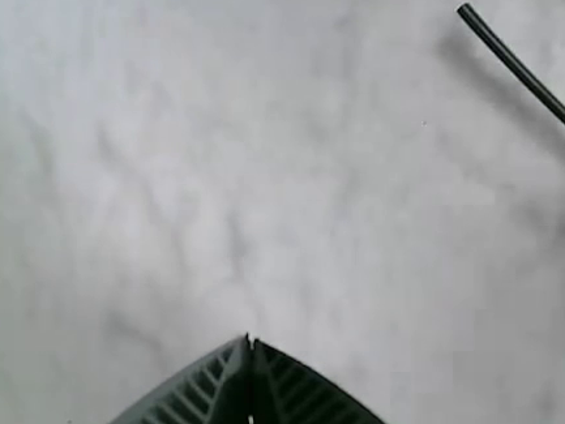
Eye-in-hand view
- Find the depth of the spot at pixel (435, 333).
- 16.3 centimetres.
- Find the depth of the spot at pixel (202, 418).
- 9.8 centimetres.
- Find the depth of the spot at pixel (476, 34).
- 17.3 centimetres.
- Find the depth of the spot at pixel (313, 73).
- 18.1 centimetres.
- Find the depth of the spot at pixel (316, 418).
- 9.8 centimetres.
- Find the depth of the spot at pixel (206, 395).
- 10.4 centimetres.
